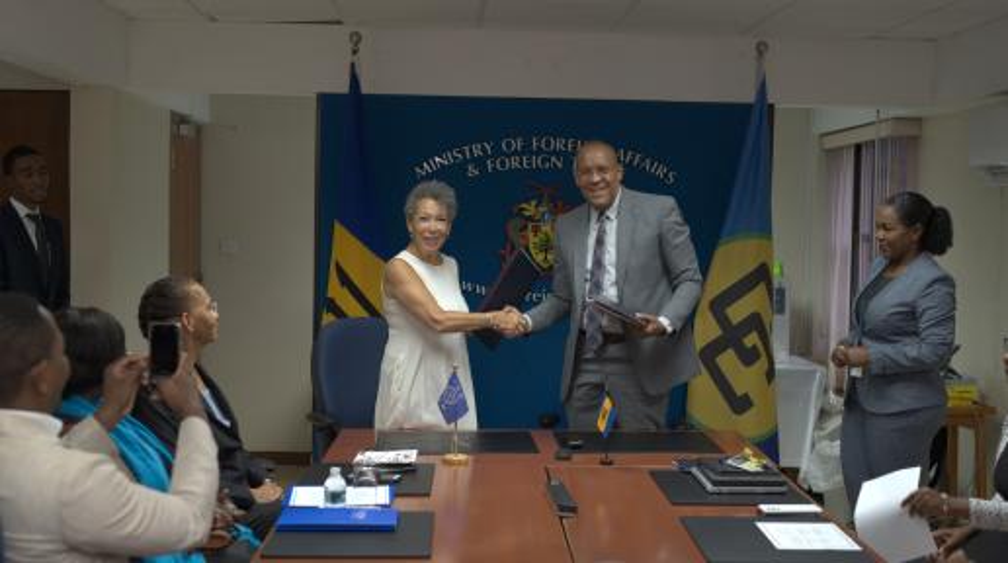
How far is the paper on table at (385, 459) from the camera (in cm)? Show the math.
Edges: (353, 458), (418, 457)
Real size ≈ 18.0 cm
Size in pixels = √((418 − 353)² + (458 − 457)²) = 65 px
Focal length ≈ 1010 px
Distance from the camera = focal length × real size ÷ size in pixels = 1010 × 18.0 ÷ 65 = 279.7 cm
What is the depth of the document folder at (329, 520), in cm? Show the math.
Edges: (278, 519), (398, 518)
Real size ≈ 26.5 cm
Size in pixels = √((398 − 278)² + (519 − 518)²) = 120 px
Distance from the camera = focal length × real size ÷ size in pixels = 1010 × 26.5 ÷ 120 = 223.0 cm
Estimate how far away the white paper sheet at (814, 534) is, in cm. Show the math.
Edges: (754, 523), (861, 550)
Real size ≈ 24.4 cm
Size in pixels = √((861 − 754)² + (550 − 523)²) = 110 px
Distance from the camera = focal length × real size ÷ size in pixels = 1010 × 24.4 ÷ 110 = 224.0 cm
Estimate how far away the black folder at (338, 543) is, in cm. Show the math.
Edges: (271, 536), (433, 536)
Real size ≈ 34.1 cm
Size in pixels = 433 − 271 = 162 px
Distance from the camera = focal length × real size ÷ size in pixels = 1010 × 34.1 ÷ 162 = 212.6 cm
